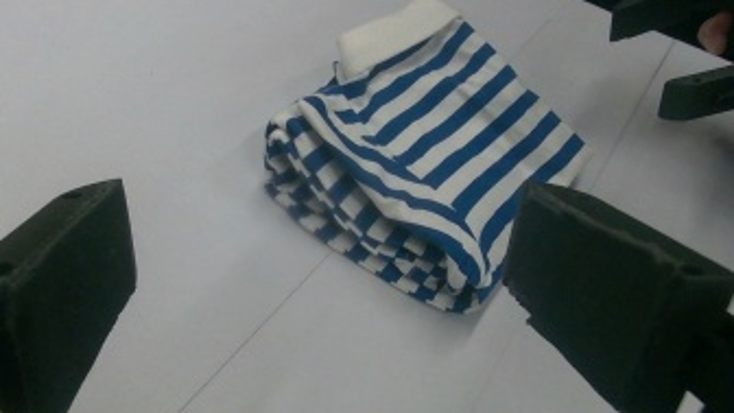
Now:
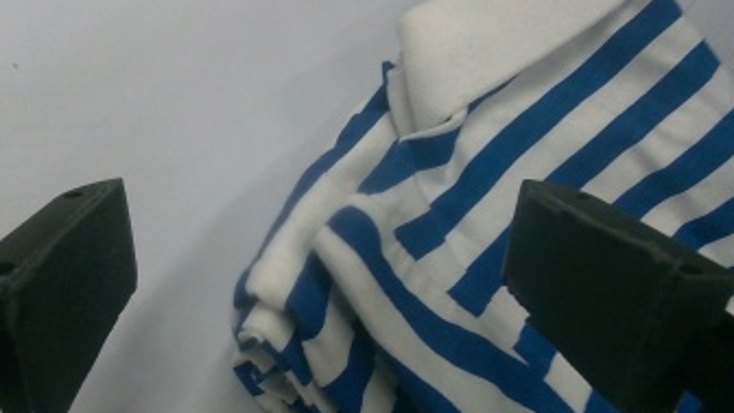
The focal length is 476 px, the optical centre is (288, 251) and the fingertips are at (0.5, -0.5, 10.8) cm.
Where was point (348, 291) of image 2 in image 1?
[314, 125]
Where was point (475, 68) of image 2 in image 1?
[371, 54]
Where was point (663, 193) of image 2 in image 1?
[475, 109]
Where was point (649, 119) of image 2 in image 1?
[464, 76]
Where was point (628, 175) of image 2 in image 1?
[455, 102]
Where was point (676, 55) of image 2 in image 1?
[474, 49]
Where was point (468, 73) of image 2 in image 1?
[368, 55]
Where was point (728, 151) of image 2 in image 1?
[501, 87]
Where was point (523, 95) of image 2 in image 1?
[401, 70]
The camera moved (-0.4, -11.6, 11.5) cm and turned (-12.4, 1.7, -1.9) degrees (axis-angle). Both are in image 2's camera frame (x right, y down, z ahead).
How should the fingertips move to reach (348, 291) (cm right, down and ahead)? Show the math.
Same point in image 1: (314, 125)
Lens distortion: small
Without the rotation = (314, 125) rotated by (12.4, -1.7, 1.9) degrees = (308, 7)
Disparity in y = 7 - 291 = -284 px
Pixels from centre = 7 - 251 = -244 px
Depth = (focal length * move down - pixels from centre * move ahead) / disparity = (476 * (-11.6) - (-244) * 11.5) / (-284) = (-5521.6 - (-2806)) / (-284) = -2715.6 / (-284) = 9.6 cm
Right of the camera = (x - centre x) * depth / focal length = (348 - 288) * 9.6 / 476 = 1.2 cm
Down from the camera = (y - centre y) * depth / focal length = (291 - 251) * 9.6 / 476 = 0.8 cm
Offset = (right, down, depth) - fingertips = (1.2, 0.8, 9.6) - (0.5, -0.5, 10.8) = (0.7, 1.3, -1.2) cm
Between the fingers? yes
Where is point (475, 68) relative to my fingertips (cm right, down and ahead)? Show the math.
Same point in image 1: (371, 54)
Lens distortion: small
Without the rotation = (371, 54) rotated by (12.4, -1.7, 1.9) degrees = (375, -76)
Disparity in y = -76 - 68 = -144 px
Pixels from centre = -76 - 251 = -327 px
Depth = (focal length * move down - pixels from centre * move ahead) / disparity = (476 * (-11.6) - (-327) * 11.5) / (-144) = (-5521.6 - (-3760.5)) / (-144) = -1761.1 / (-144) = 12.2 cm
Right of the camera = (x - centre x) * depth / focal length = (475 - 288) * 12.2 / 476 = 4.8 cm
Down from the camera = (y - centre y) * depth / focal length = (68 - 251) * 12.2 / 476 = -4.7 cm
Offset = (right, down, depth) - fingertips = (4.8, -4.7, 12.2) - (0.5, -0.5, 10.8) = (4.3, -4.2, 1.4) cm
Between the fingers? no
